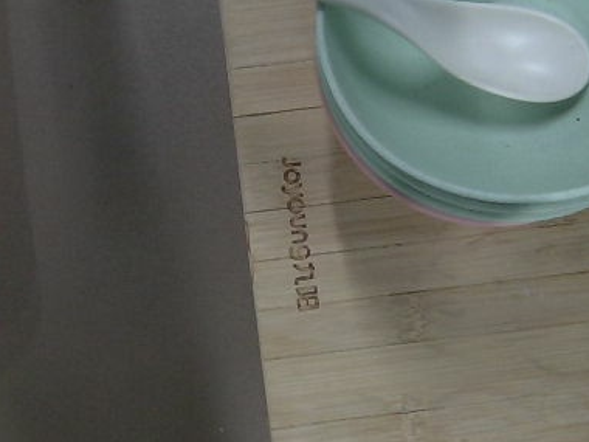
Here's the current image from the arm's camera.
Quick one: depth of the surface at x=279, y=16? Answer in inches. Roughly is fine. Approximately 13 inches.
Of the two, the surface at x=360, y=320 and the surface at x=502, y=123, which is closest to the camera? The surface at x=502, y=123.
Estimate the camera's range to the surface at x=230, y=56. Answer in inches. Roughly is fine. Approximately 13 inches.
